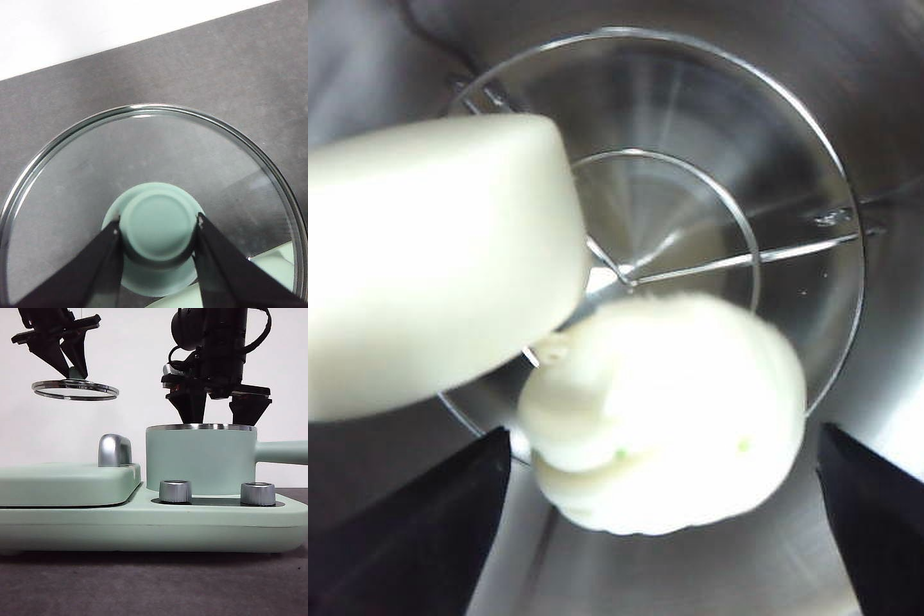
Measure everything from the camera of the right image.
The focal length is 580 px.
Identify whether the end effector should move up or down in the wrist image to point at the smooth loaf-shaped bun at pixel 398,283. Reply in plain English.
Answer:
In the wrist camera image, pointing straight at the smooth loaf-shaped bun at pixel 398,283 requires the gripper to move up.
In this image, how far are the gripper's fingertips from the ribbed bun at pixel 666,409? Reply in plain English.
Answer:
From the fingertips, the distance to the ribbed bun at pixel 666,409 comes to 0.013m.
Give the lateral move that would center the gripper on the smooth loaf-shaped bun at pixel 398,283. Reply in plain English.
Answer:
The left/right gap between the gripper fingers and the smooth loaf-shaped bun at pixel 398,283 measures 0.041m left.
